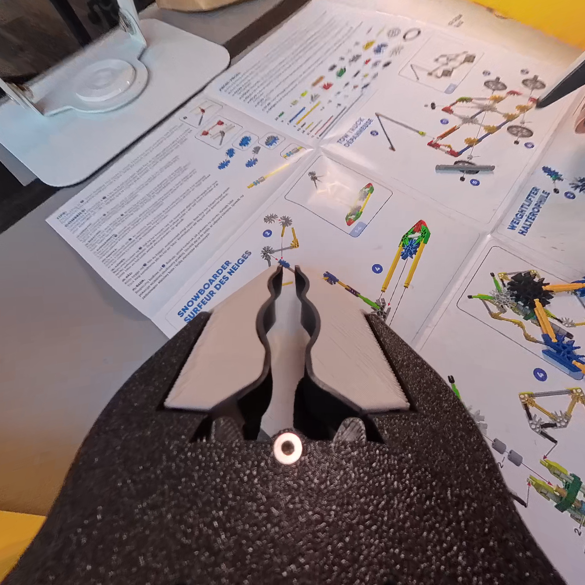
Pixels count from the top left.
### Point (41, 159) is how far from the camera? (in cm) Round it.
23

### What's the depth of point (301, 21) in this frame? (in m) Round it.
0.28

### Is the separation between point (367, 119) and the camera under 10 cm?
no

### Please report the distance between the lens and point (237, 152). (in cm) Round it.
21

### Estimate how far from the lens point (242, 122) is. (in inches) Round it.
9

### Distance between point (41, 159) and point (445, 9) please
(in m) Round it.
0.43

